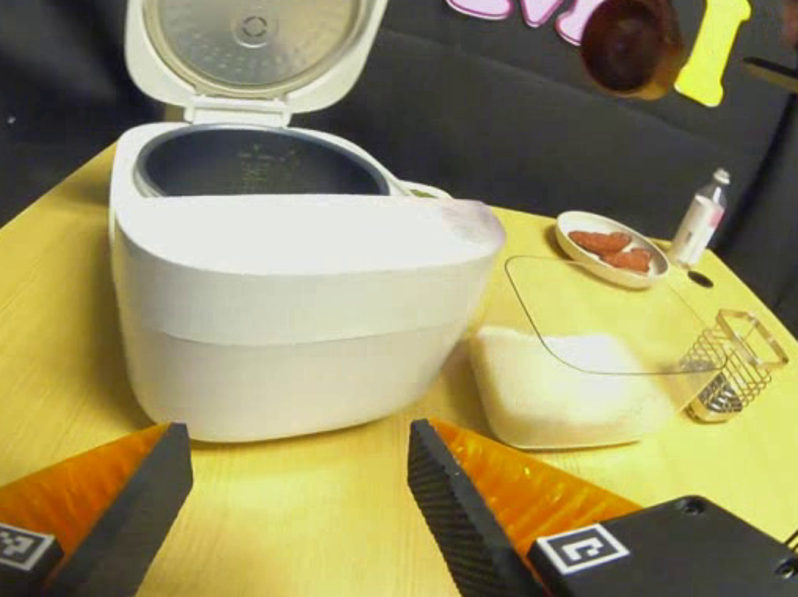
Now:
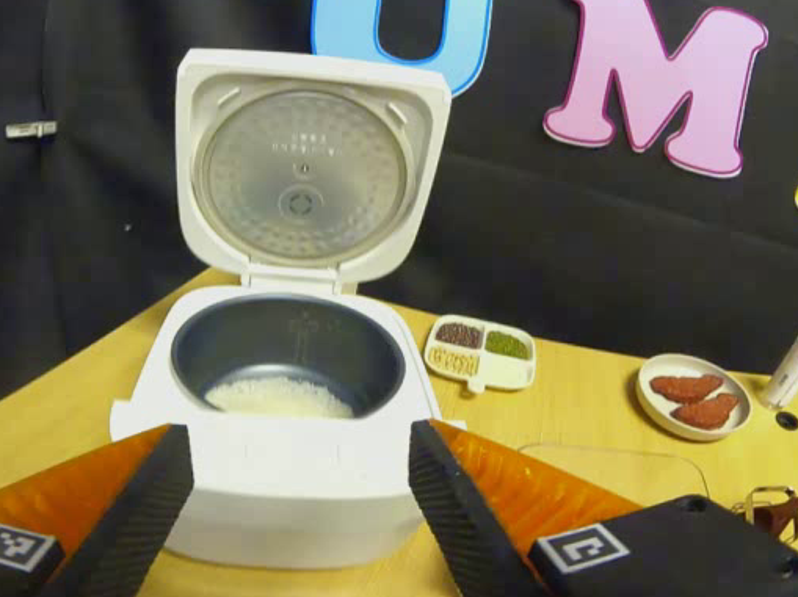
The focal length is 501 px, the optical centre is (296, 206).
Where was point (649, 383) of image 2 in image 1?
[568, 234]
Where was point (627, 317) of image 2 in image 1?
[527, 183]
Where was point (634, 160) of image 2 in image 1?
[528, 34]
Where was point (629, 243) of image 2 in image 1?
[526, 112]
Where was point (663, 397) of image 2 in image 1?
[583, 247]
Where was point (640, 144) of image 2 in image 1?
[534, 21]
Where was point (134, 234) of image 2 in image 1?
[16, 127]
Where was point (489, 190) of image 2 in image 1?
[393, 59]
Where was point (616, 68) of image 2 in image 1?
out of view
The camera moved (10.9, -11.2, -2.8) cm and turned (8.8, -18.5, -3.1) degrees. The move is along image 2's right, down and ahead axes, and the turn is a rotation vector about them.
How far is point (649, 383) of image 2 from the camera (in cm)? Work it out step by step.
In image 1: (568, 234)
Lens distortion: too large to triangulate
Depth ≈ 54.6 cm
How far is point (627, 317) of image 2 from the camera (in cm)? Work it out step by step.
In image 1: (527, 183)
Lens distortion: too large to triangulate
Depth ≈ 68.9 cm
